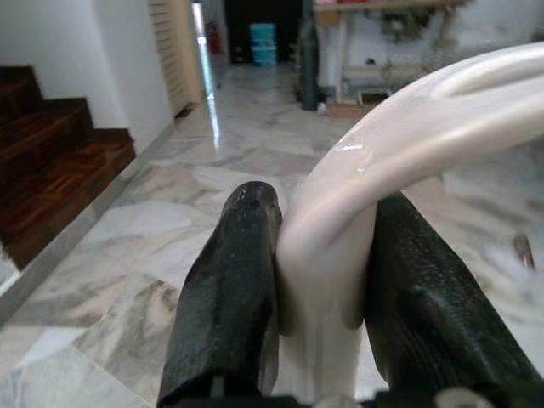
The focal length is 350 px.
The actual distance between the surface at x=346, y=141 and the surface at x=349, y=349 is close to 2.0 in.
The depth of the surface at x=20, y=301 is 43.1 in.
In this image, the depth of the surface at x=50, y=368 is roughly 35.9 in.
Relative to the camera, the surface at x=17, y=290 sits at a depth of 42.6 in.
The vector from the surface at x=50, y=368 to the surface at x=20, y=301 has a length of 12.1 in.
